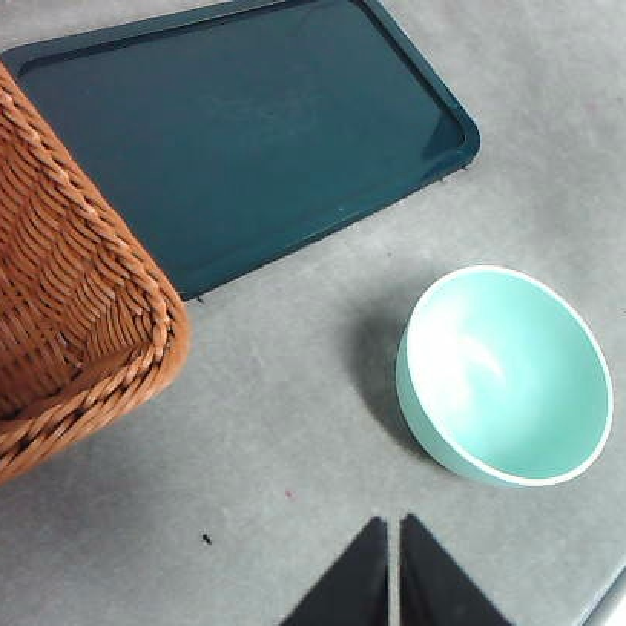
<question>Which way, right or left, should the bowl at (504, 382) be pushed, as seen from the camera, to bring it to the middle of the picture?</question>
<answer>left</answer>
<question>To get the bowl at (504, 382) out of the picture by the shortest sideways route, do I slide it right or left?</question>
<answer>right</answer>
